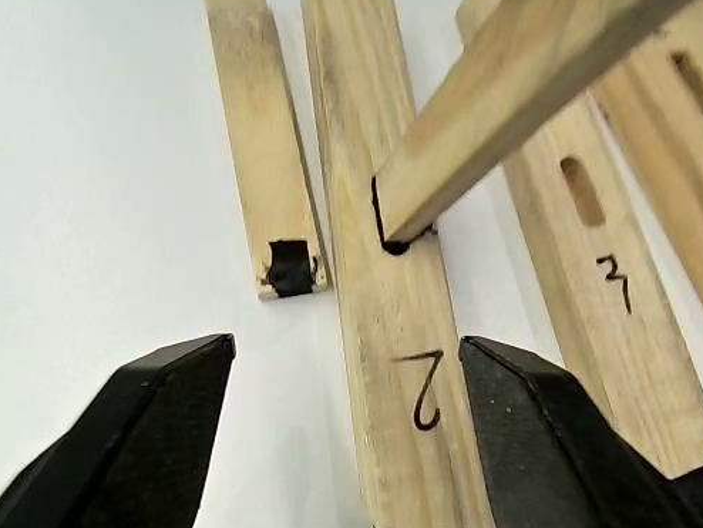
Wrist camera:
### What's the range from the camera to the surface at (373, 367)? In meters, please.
0.129 m.

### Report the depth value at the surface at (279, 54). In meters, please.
0.185 m.

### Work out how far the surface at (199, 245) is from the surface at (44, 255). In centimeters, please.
5.1 cm.

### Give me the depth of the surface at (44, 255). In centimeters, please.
15.4 cm.

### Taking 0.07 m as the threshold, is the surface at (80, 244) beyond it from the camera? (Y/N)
Y.

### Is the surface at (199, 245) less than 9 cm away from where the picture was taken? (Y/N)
N.

